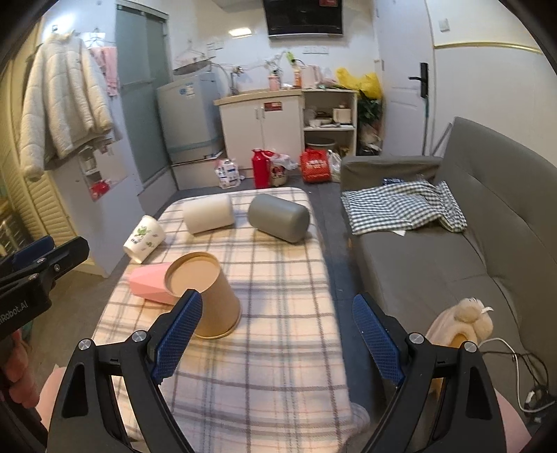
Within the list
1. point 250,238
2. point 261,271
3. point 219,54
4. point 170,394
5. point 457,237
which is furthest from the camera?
point 219,54

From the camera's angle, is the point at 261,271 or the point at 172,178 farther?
the point at 172,178

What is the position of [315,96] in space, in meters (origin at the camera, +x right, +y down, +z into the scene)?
(0.347, -1.290, 1.695)

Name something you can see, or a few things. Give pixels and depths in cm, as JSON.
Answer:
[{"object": "grey sofa", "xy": [453, 251], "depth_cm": 58.7}]

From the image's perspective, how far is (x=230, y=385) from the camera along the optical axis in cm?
20.1

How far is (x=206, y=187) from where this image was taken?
1981mm

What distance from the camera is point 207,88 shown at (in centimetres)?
153.3

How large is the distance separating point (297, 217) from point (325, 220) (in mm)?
1027

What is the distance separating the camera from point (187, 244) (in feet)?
1.386

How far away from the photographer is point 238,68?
5.288ft

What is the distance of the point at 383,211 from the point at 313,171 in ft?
3.405

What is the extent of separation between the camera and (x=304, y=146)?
1.806m

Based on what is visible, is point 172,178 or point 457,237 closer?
point 457,237

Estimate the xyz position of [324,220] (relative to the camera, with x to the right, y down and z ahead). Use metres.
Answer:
(0.293, -0.086, 1.356)

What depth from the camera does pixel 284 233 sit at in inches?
14.95

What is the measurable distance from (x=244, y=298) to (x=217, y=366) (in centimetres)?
11.3

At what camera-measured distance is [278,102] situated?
157.5 centimetres

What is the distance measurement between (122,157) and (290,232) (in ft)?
4.987
